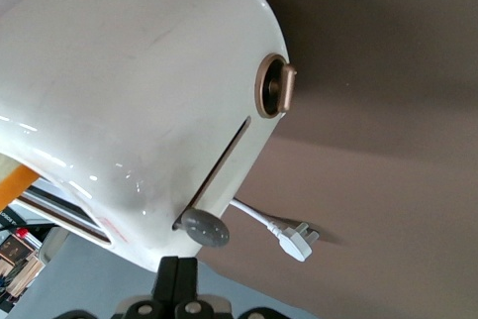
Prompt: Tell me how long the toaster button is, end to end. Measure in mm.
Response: 25 millimeters end to end.

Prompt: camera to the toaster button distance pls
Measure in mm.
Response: About 171 millimeters.

